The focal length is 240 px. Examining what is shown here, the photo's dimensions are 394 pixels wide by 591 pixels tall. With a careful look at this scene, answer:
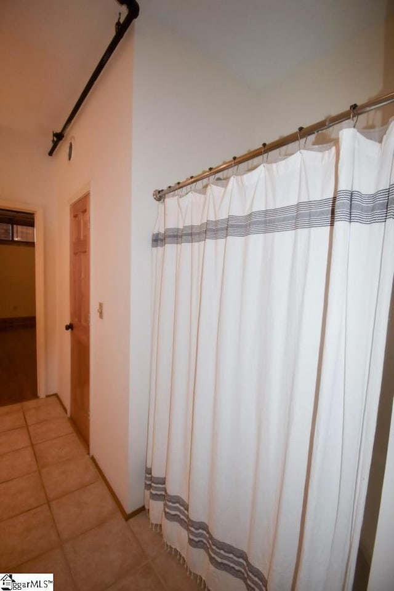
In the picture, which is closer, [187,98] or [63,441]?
[187,98]

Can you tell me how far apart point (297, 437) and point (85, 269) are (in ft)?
6.29

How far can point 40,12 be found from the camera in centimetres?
127

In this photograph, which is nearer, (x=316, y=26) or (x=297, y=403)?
(x=297, y=403)

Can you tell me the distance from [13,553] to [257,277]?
1901 millimetres

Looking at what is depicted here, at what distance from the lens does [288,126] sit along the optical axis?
65.9 inches

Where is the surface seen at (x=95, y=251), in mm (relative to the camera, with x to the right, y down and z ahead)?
(-765, -335, 1780)

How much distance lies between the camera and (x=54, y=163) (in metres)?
2.71

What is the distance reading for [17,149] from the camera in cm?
251

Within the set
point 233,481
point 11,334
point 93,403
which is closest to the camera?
point 233,481

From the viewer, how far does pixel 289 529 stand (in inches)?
31.7

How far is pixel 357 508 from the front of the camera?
0.72 m

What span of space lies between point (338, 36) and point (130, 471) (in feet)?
9.38

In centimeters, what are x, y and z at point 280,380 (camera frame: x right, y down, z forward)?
(30, 31, 84)

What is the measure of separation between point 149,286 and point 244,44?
1622 mm

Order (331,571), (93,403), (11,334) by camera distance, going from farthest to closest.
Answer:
1. (11,334)
2. (93,403)
3. (331,571)

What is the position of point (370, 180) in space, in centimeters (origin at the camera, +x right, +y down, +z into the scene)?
(49, -32, 66)

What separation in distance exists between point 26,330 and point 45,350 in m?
4.13

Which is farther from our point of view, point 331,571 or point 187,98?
point 187,98

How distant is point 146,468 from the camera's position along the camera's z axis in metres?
1.46

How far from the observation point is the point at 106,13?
1.27 m

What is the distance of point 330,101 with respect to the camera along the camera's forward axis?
4.81ft

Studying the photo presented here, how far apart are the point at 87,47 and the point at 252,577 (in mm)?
2885
